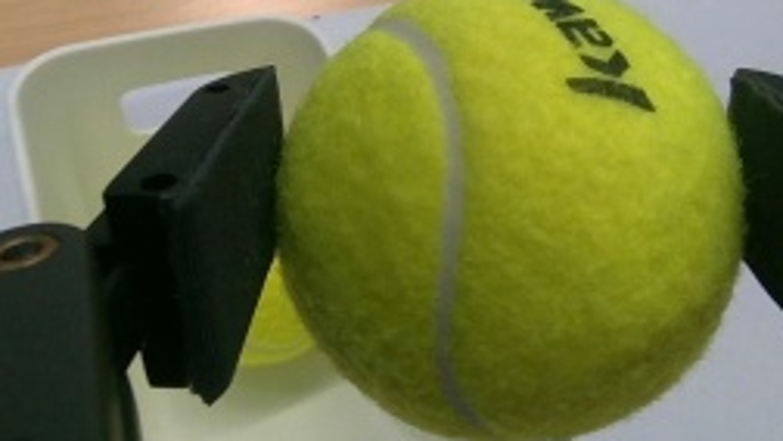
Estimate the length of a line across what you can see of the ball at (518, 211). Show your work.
Actual span ~ 5.5 cm
Endpoints: (281, 211), (741, 211)
Span in the image = 741 - 281 = 460 px
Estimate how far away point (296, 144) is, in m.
0.083
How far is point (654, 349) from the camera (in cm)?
7.2
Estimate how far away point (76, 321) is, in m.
0.060
